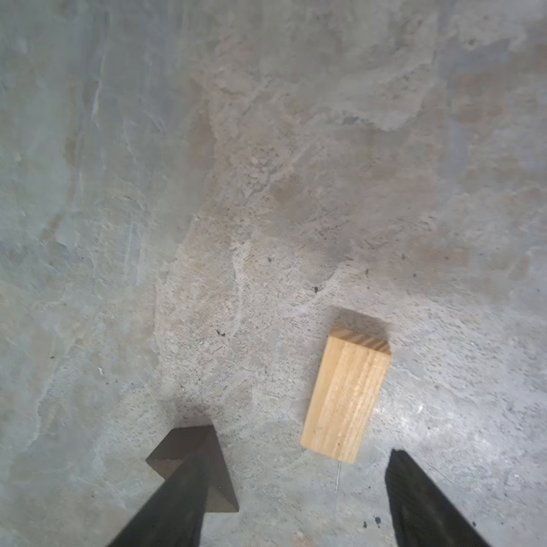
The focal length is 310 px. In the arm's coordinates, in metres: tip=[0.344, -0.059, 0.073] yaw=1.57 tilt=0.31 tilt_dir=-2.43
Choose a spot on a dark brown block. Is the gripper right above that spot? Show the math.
Dark brown block: at (184, 441)
Spot straight below the gripper: (319, 376)
Offset right in the image ≈ -0.077 m
Offset up in the image ≈ -0.047 m
Image right, in the arm's axes = (cos(yaw), sin(yaw)) = (cos(1.57), sin(1.57)) = (0.001, 1.000)
Image up, in the arm's axes = (-sin(yaw), cos(yaw)) = (-1.000, 0.001)
Move = offset right × image right + offset up × image up = -0.077 × (0.001, 1.000) + (-0.047) × (-1.000, 0.001) = (0.047, -0.077) m
Target = tip + move = (0.344, -0.059) + (0.047, -0.077) = (0.391, -0.136) m
Length of the move = √(0.047² + (-0.077)²) = 0.090 m
Lined up (within 0.02 m)? 0.090 ≥ 0.02, so no
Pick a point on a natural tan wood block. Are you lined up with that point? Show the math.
Natural tan wood block: at (357, 356)
Spot straight below the gripper: (319, 376)
Offset right in the image ≈ 0.018 m
Offset up in the image ≈ 0.012 m
Image right, in the arm's axes = (cos(yaw), sin(yaw)) = (cos(1.57), sin(1.57)) = (0.001, 1.000)
Image up, in the arm's axes = (-sin(yaw), cos(yaw)) = (-1.000, 0.001)
Move = offset right × image right + offset up × image up = 0.018 × (0.001, 1.000) + 0.012 × (-1.000, 0.001) = (-0.012, 0.018) m
Target = tip + move = (0.344, -0.059) + (-0.012, 0.018) = (0.332, -0.041) m
Length of the move = √((-0.012)² + 0.018²) = 0.022 m
Lined up (within 0.02 m)? 0.022 ≥ 0.02, so no
